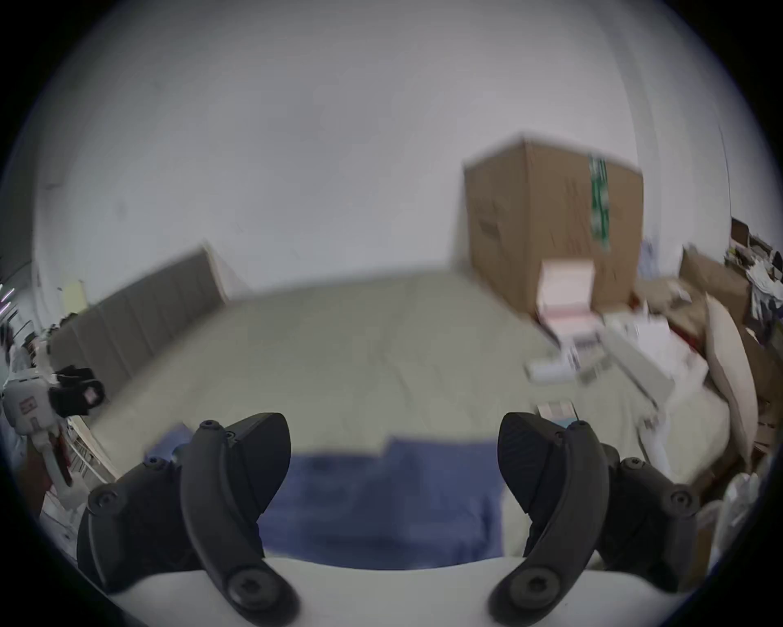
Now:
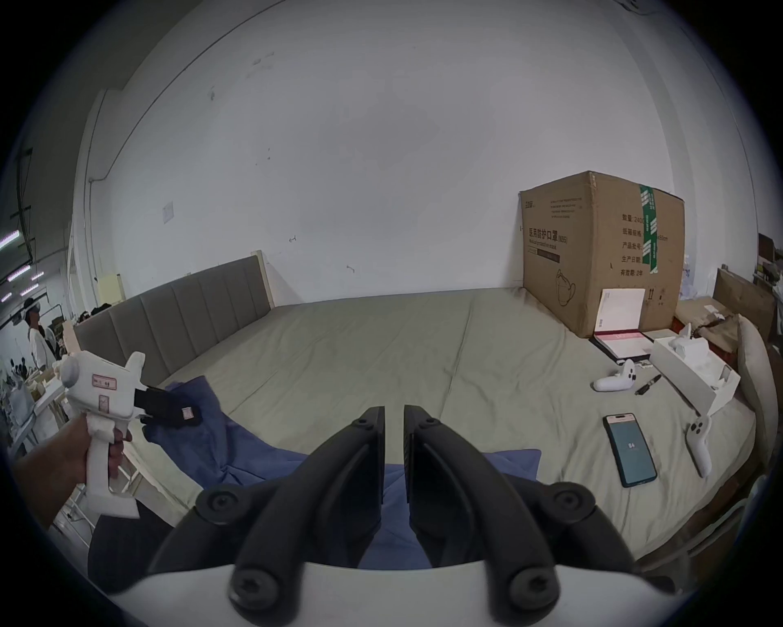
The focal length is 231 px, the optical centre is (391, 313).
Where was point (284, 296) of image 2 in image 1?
[234, 287]
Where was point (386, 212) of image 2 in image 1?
[326, 194]
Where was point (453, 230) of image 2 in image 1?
[395, 208]
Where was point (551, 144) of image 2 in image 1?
[501, 116]
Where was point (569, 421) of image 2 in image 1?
[493, 412]
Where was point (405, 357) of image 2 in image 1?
[333, 345]
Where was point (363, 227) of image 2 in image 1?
[303, 212]
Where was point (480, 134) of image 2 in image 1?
[423, 109]
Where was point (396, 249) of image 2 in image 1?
[338, 231]
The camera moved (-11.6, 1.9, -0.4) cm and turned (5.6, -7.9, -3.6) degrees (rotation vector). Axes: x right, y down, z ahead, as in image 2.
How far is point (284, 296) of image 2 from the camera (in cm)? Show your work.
Match in image 1: (234, 287)
Lens distortion: too large to triangulate
Depth ≈ 138.3 cm
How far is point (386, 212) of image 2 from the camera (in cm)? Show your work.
Match in image 1: (326, 194)
Lens distortion: too large to triangulate
Depth ≈ 111.1 cm
